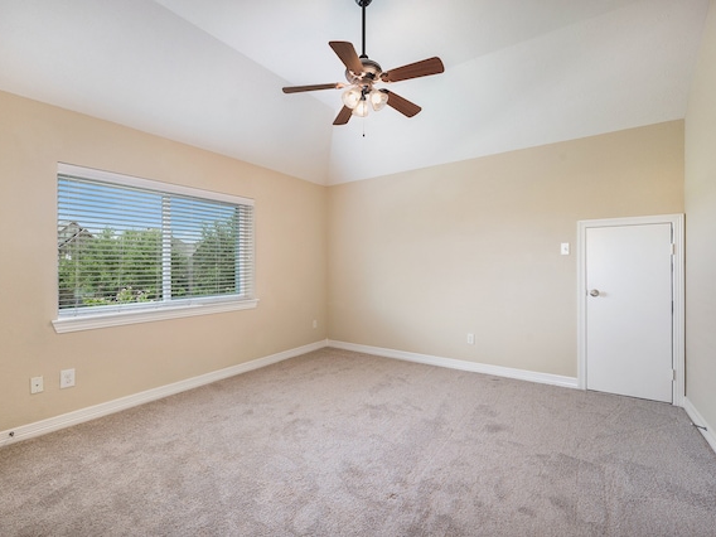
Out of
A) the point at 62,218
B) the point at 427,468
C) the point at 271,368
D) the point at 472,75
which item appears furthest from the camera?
the point at 271,368

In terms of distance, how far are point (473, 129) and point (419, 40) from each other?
125cm

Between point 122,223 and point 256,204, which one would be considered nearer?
point 122,223

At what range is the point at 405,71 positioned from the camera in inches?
80.3

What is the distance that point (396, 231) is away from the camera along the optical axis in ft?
14.7

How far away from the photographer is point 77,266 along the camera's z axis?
2.68 metres

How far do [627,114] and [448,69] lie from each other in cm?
166

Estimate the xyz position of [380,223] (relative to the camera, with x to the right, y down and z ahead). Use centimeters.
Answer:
(30, -62, 463)

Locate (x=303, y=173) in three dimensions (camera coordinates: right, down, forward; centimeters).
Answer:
(-76, -131, 456)

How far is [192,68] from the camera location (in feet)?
9.01

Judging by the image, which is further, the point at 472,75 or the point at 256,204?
the point at 256,204

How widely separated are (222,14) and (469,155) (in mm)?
2763

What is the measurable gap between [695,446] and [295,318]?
3.95 m

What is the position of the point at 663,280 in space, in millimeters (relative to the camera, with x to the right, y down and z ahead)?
(2721, 108, 2984)

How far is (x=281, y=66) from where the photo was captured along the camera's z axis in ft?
9.80

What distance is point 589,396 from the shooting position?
3.13m

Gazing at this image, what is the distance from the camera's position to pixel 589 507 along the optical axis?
5.63ft

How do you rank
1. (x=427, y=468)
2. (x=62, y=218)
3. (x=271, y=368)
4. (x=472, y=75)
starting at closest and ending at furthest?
(x=427, y=468) → (x=62, y=218) → (x=472, y=75) → (x=271, y=368)

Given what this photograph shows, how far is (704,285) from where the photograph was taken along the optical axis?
2487mm

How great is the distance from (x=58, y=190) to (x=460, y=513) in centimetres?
349

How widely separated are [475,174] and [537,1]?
1.75m

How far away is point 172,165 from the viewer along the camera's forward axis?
3212 mm

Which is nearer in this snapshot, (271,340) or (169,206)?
(169,206)
